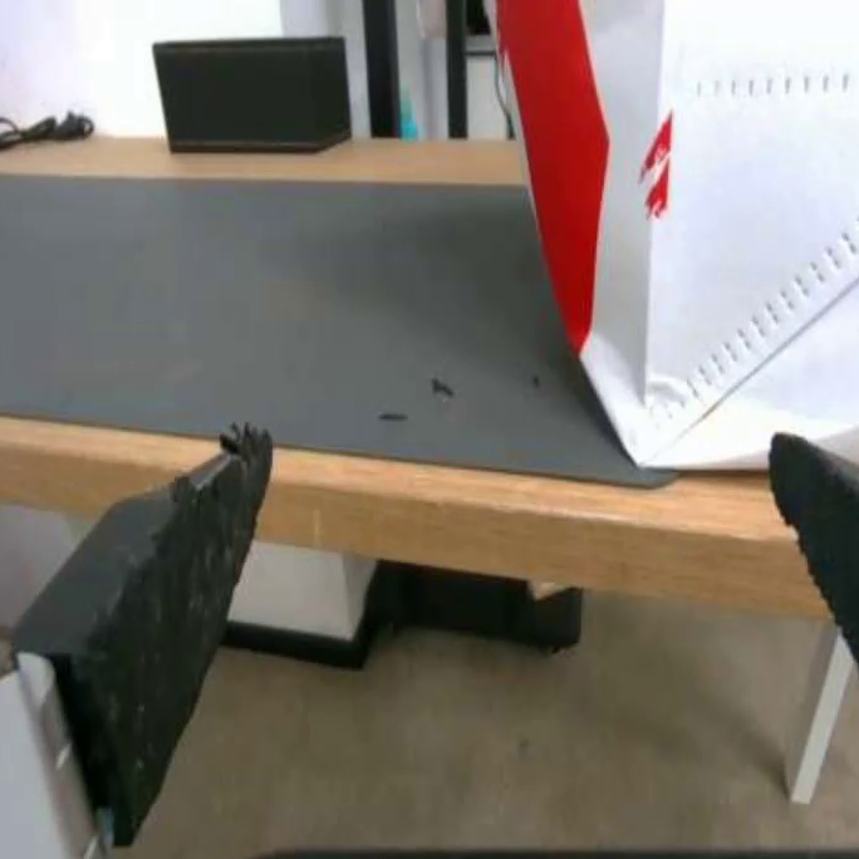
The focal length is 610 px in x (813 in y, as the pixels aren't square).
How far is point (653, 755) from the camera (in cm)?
103.3
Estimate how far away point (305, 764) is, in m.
1.046
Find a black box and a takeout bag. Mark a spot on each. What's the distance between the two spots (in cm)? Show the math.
Black box: pixel (235, 96), depth ≈ 73.1 cm
Takeout bag: pixel (809, 202), depth ≈ 18.5 cm
Difference in the image plane ≈ 47.3 cm
Depth difference = 73.1 − 18.5 = 54.6 cm
Straight-line distance = √(difference in the image plane² + depth difference²) = √(47.3² + 54.6²) = 72.2 cm
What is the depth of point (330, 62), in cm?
76.3
